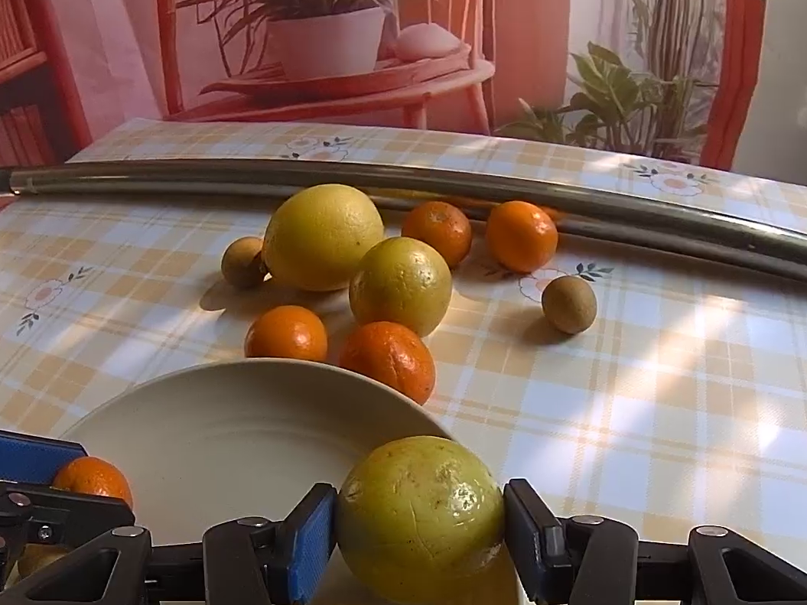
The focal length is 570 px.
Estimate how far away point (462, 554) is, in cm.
12.4
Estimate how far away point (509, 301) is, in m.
0.282
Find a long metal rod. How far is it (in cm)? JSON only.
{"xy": [601, 215], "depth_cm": 29.6}
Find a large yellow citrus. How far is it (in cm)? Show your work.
Pixel: (317, 239)
Endpoints: (284, 284), (355, 189)
Span in the image = √((355 - 284)² + (284 - 189)²) = 119 px
Actual span ≈ 5.8 cm
Depth = focal length · actual span / span in the image = 570 · 5.8 / 119 = 27.8 cm
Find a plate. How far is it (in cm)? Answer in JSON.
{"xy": [219, 443], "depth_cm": 21.9}
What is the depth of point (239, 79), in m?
0.607
